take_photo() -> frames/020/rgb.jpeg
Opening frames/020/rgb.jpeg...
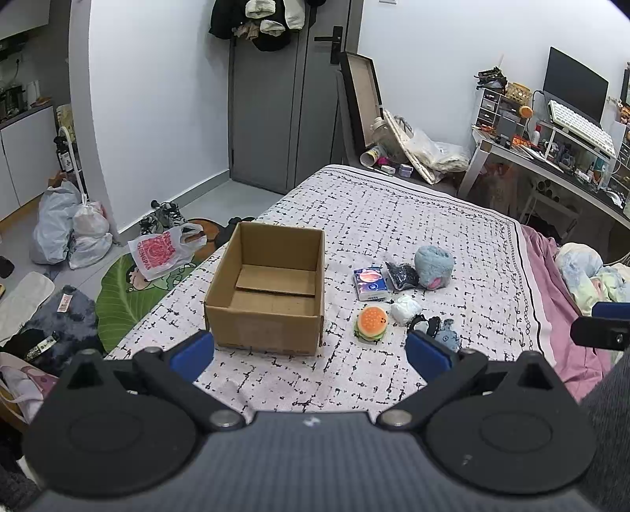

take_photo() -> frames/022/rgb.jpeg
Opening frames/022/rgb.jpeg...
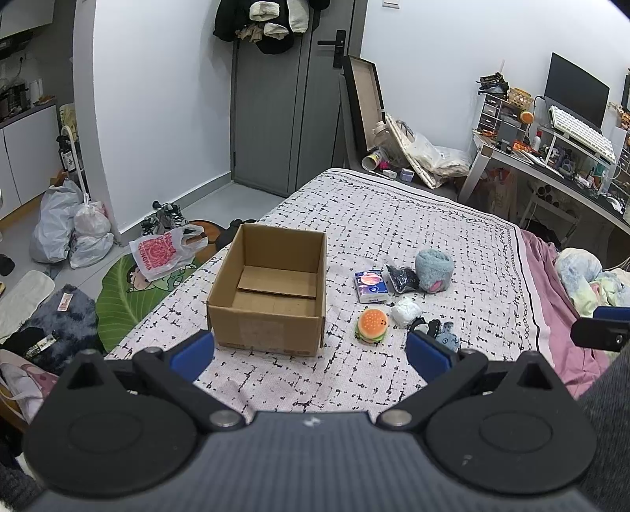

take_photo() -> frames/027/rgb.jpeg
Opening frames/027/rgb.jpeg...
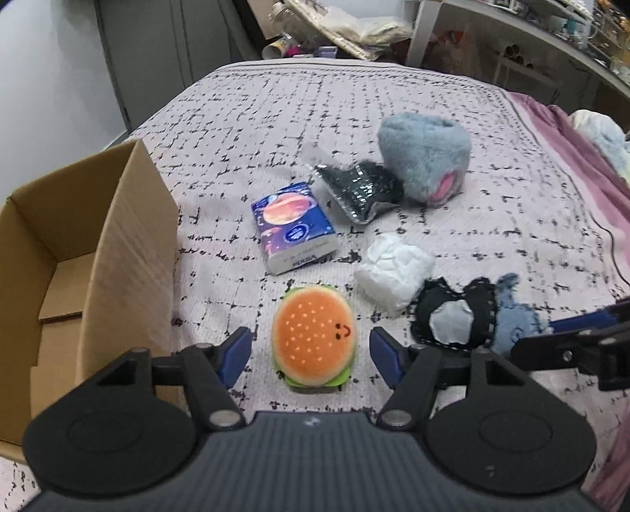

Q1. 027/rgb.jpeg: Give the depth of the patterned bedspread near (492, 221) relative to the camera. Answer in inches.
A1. 8

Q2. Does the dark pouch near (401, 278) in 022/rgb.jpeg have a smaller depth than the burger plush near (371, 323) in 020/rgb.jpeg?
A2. no

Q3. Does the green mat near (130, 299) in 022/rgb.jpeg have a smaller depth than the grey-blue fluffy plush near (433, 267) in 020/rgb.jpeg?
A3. no

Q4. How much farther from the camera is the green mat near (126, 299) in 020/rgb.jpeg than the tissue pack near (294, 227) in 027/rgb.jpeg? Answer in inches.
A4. 31

